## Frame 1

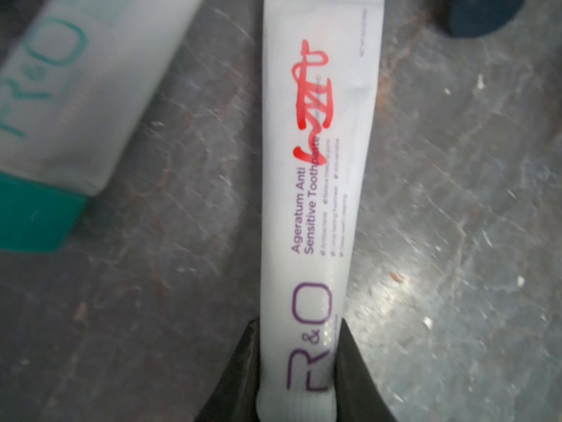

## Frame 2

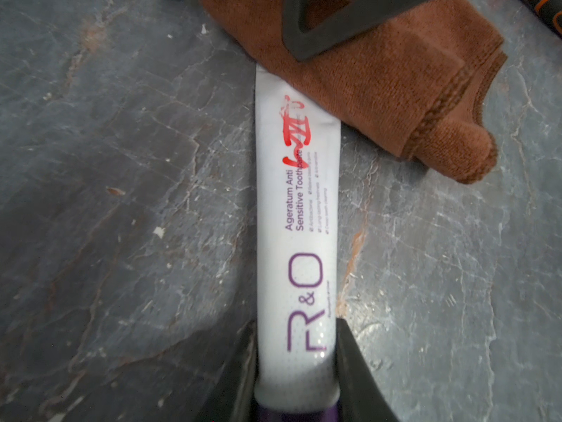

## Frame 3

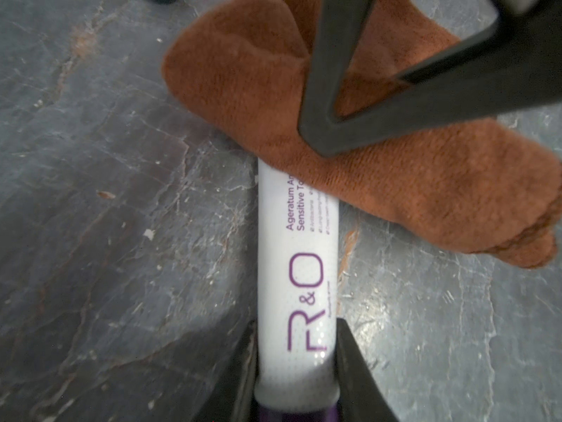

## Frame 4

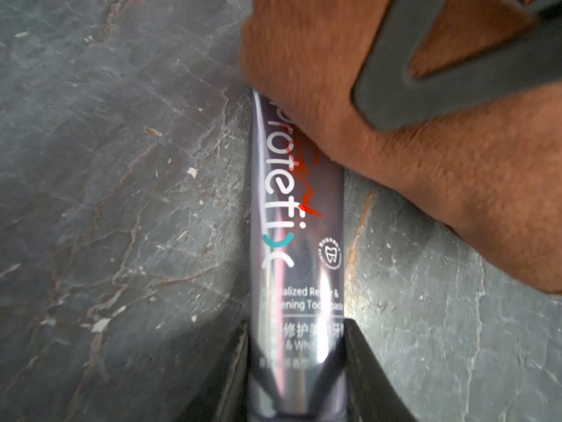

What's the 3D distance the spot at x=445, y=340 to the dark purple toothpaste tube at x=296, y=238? 102 mm
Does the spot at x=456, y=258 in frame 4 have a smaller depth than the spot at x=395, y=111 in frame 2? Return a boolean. false
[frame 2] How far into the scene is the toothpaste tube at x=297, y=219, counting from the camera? 95 mm
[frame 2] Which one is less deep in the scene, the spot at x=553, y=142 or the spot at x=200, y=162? the spot at x=200, y=162
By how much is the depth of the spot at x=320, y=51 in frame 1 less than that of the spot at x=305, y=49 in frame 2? 30 mm
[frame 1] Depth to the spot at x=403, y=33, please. 107 mm
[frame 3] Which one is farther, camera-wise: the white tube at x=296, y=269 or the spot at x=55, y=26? the spot at x=55, y=26
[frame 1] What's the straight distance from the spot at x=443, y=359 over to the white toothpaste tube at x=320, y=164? 104 mm
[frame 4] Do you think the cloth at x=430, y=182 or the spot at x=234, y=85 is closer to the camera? the cloth at x=430, y=182
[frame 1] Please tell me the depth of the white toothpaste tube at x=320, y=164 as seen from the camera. 77 mm
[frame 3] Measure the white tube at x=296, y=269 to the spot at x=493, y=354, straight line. 114 mm
